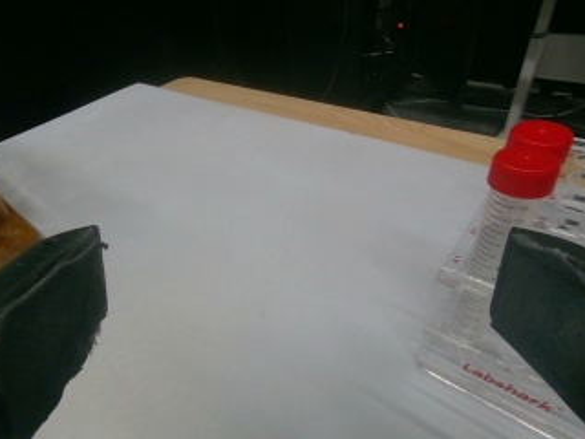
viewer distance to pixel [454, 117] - 182.0 cm
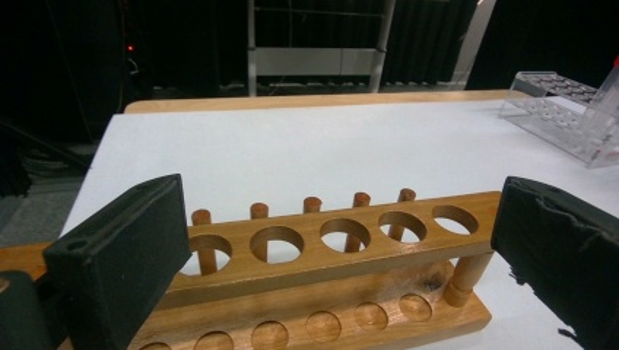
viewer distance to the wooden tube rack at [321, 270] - 12.8 cm
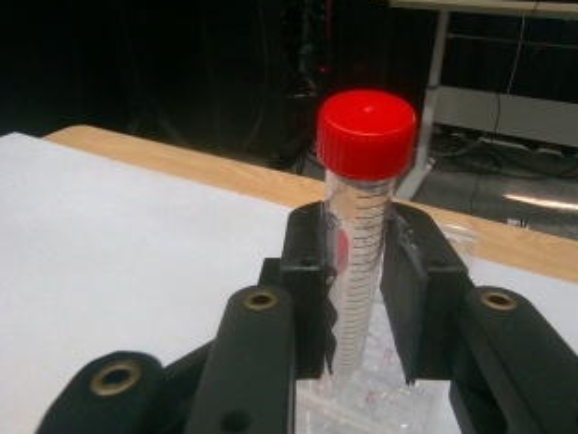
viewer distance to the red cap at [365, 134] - 6.5 cm
